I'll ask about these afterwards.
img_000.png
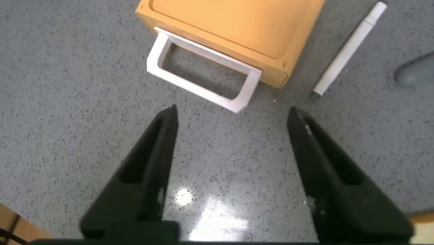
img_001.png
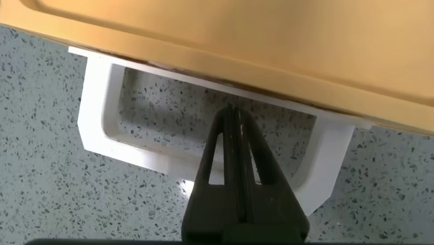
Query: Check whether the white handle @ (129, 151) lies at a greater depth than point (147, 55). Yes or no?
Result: yes
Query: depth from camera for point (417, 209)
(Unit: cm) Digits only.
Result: 15.1
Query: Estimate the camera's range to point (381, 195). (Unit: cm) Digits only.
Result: 15.3
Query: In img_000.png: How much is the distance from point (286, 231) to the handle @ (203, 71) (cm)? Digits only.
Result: 24.9
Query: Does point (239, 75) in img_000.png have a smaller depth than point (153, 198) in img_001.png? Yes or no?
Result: no
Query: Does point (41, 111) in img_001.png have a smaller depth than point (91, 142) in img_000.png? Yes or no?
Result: yes
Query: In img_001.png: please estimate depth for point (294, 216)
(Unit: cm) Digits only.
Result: 7.0
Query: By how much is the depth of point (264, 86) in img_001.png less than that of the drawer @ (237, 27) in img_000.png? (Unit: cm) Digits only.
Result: 17.0
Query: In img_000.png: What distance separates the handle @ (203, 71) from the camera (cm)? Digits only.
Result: 32.4
